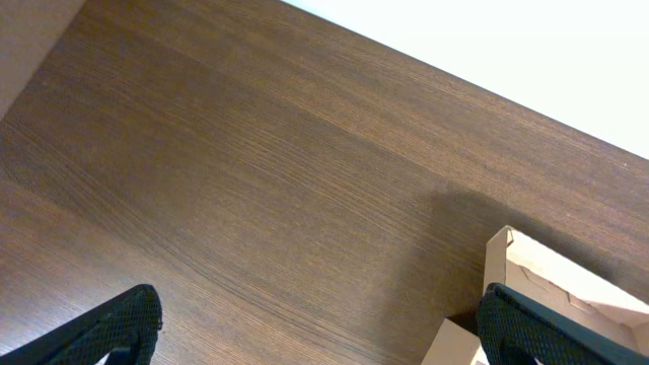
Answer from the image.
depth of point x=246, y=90 48.7 centimeters
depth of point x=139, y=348 8.4 centimeters
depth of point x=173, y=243 44.4 centimeters
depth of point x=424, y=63 49.4 centimeters
